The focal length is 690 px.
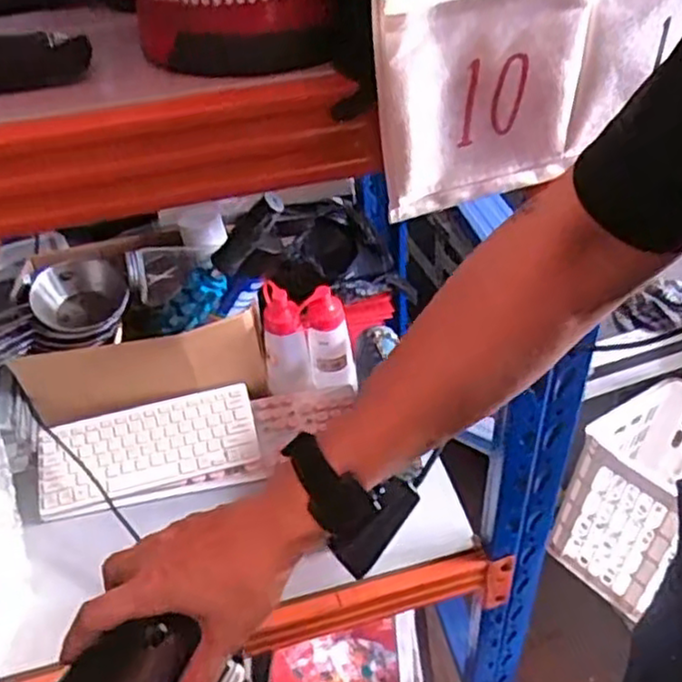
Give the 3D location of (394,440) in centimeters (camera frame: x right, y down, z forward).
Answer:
(3.3, 6.1, 42.5)

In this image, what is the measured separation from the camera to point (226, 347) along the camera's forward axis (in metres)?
0.93

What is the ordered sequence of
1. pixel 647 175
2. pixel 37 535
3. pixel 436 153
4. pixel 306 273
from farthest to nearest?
pixel 306 273, pixel 37 535, pixel 436 153, pixel 647 175

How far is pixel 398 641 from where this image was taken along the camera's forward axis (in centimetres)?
117.9

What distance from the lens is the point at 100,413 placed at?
96.2 cm

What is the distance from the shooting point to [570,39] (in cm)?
38.1

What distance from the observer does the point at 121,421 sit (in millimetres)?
931

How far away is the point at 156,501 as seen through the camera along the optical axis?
0.89m

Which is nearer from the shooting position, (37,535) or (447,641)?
(37,535)

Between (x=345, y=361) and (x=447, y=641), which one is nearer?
(x=345, y=361)

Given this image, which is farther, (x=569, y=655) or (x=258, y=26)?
(x=569, y=655)

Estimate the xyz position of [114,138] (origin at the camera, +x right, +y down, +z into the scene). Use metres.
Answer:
(-0.124, -0.112, 0.383)

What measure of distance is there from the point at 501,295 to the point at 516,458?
343 mm

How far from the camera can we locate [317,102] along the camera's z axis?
39.9 cm

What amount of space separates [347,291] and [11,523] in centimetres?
51.3

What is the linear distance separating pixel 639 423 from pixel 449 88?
3.334 feet

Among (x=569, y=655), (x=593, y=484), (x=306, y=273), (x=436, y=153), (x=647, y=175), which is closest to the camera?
(x=647, y=175)

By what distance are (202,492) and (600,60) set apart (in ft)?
2.29

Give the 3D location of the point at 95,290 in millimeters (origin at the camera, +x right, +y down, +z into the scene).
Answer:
(-339, -70, 964)

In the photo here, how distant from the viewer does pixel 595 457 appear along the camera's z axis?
1.09 meters

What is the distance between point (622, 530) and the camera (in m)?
1.10

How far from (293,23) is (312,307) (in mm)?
528

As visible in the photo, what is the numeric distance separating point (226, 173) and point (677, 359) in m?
1.05
